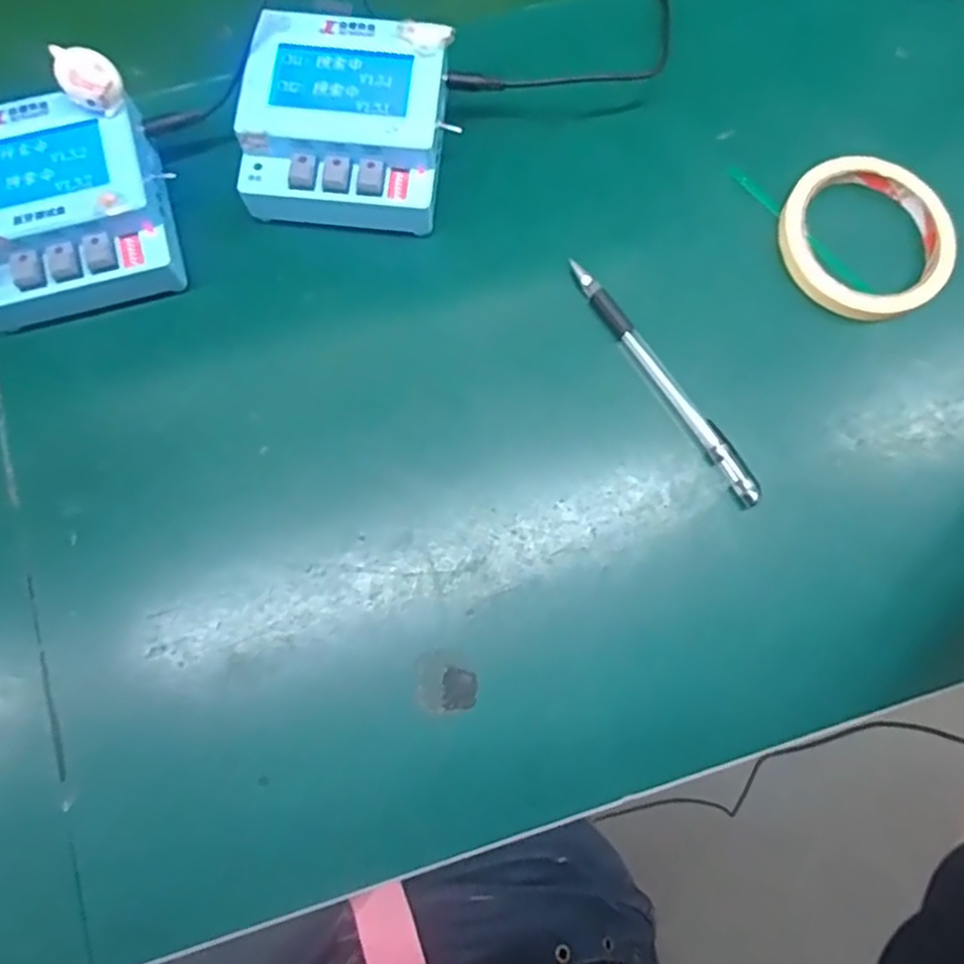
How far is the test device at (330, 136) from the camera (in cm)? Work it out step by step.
Edges: (343, 15), (343, 228)
Physical size across the line of sight ≈ 11.3 cm
Size in pixels = 228 - 15 = 213 px
Focal length ≈ 680 px
Depth = focal length · physical size / size in pixels = 680 · 11.3 / 213 = 36.1 cm
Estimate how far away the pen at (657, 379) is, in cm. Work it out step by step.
Edges: (574, 261), (758, 504)
Physical size across the line of sight ≈ 16.2 cm
Size in pixels = √((758 - 574)² + (504 - 261)²) = 305 px
Depth = focal length · physical size / size in pixels = 680 · 16.2 / 305 = 36.1 cm
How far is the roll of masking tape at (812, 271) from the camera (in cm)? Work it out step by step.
Edges: (776, 238), (956, 238)
Physical size across the line of sight ≈ 10.1 cm
Size in pixels = 956 - 776 = 180 px
Depth = focal length · physical size / size in pixels = 680 · 10.1 / 180 = 38.2 cm
